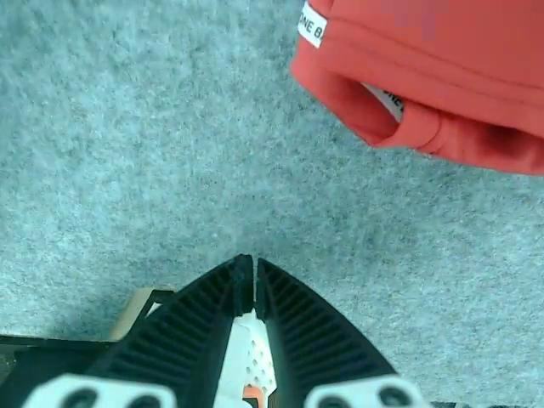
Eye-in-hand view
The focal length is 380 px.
Not the pixel distance, the real one: how far is the spot at pixel column 447, row 189 from the red shirt at column 442, row 76?
A) 186 millimetres
B) 86 millimetres
C) 885 millimetres
D) 406 millimetres
B) 86 millimetres
How far into the scene is the red shirt at column 442, row 76, counting from the camera?
A) 573 millimetres
B) 274 millimetres
C) 131 millimetres
C) 131 millimetres
distance from camera to the spot at pixel column 375, row 368?
A) 52 millimetres
B) 32 millimetres
C) 83 millimetres
D) 20 millimetres
C) 83 millimetres
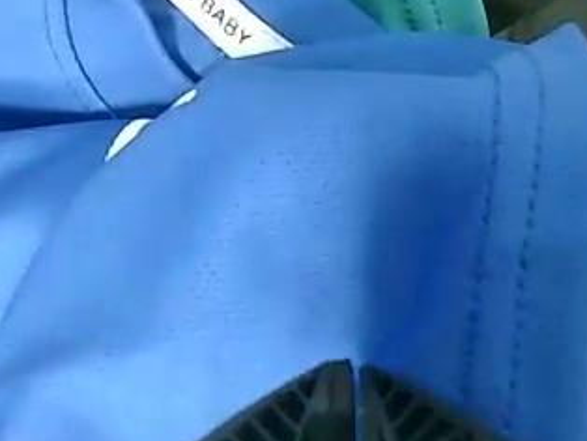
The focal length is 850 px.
Not the pixel distance, the real one: how far is the blue shirt at column 367, row 221 from the spot at pixel column 258, row 337?
A) 15 millimetres
B) 29 millimetres
B) 29 millimetres
How far into the scene is the blue shirt at column 367, row 221, counting from the camera?
A) 81 millimetres
B) 146 millimetres
C) 24 millimetres
D) 44 millimetres
B) 146 millimetres
distance from camera to the spot at pixel column 389, row 412?
A) 1021 millimetres
B) 120 millimetres
C) 245 millimetres
D) 500 millimetres
B) 120 millimetres
